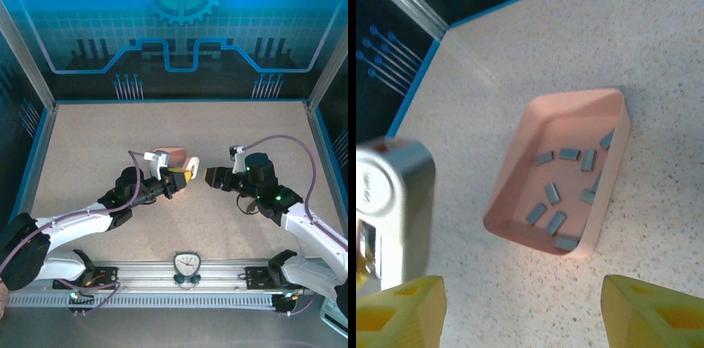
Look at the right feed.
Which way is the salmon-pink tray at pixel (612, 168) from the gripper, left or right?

right

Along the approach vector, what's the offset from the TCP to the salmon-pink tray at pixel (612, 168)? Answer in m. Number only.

0.198

